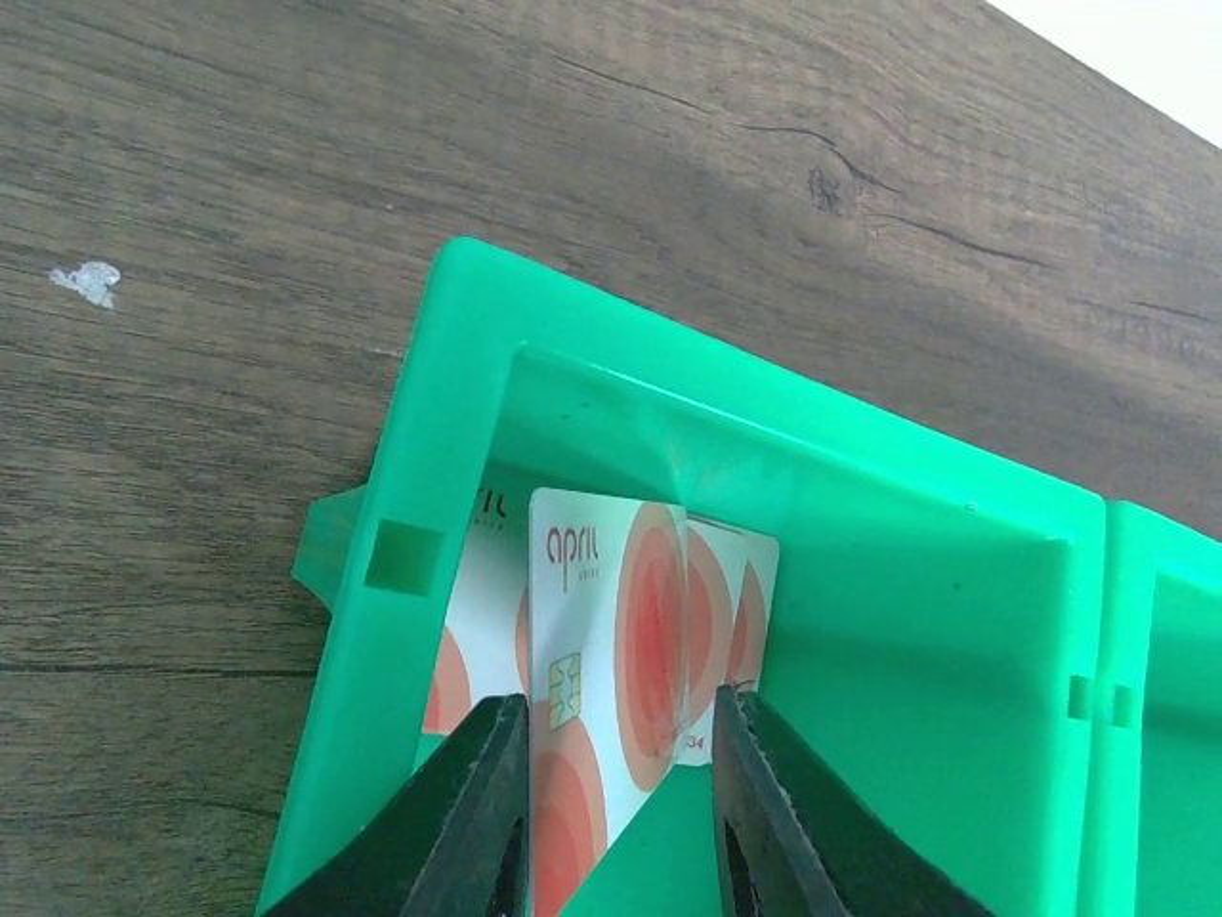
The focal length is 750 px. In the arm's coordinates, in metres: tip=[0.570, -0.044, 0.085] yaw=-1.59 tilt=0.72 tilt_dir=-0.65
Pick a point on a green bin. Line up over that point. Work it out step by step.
Green bin: at (948, 644)
Spot straight below the gripper: (586, 721)
Gap right in the picture ≈ 0.074 m
Gap up in the picture ≈ 0.006 m
Picture right, in the arm's axes = (cos(yaw), sin(yaw)) = (cos(-1.59), sin(-1.59)) = (-0.019, -1.000)
Picture up, in the arm's axes = (-sin(yaw), cos(yaw)) = (1.000, -0.019)
Move = gap right × picture right + gap up × picture up = 0.074 × (-0.019, -1.000) + 0.006 × (1.000, -0.019) = (0.005, -0.074) m
New position = tip + move = (0.570, -0.044) + (0.005, -0.074) = (0.575, -0.118) m
Distance to move = √(0.005² + (-0.074)²) = 0.074 m
Already lined up (within 0.02 m)? 0.074 ≥ 0.02, so no
